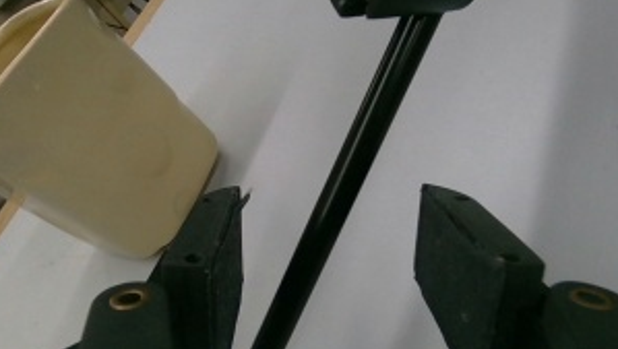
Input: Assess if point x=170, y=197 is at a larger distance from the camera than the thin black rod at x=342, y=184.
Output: Yes.
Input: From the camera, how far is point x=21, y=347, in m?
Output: Approximately 0.246m.
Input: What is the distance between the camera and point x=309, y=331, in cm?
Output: Approximately 16.7cm.
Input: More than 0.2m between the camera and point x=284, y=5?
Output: Yes.
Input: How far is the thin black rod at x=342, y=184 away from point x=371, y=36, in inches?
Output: Approximately 6.9in.
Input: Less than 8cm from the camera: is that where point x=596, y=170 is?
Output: No.
